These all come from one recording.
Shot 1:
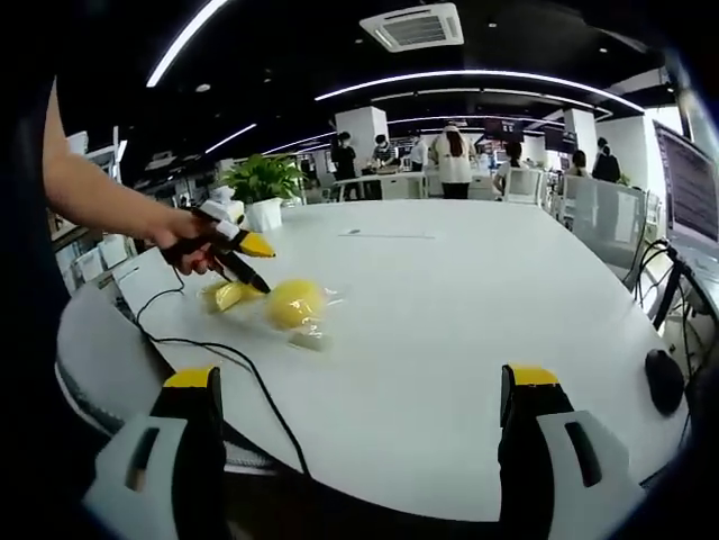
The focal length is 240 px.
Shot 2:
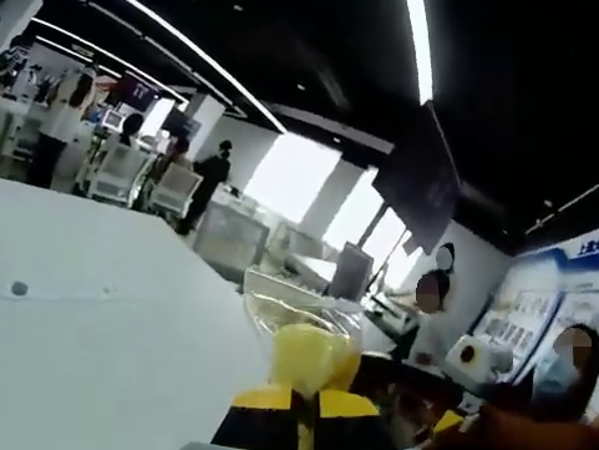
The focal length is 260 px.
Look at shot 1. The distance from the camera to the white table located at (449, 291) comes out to 36.0 cm.
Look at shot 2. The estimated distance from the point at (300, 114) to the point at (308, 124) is 39.6 cm.
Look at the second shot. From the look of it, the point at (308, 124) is 438.3 cm from the camera.
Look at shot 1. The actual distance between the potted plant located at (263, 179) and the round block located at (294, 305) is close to 73.7 cm.
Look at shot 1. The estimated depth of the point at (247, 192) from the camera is 84.6 cm.
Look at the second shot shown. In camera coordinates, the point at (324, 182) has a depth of 447.3 cm.
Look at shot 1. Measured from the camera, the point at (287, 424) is 17.0 cm away.
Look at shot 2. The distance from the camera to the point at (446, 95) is 189.6 cm.
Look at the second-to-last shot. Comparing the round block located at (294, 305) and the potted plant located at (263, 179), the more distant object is the potted plant.
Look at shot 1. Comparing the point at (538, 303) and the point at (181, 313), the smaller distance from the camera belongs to the point at (538, 303).
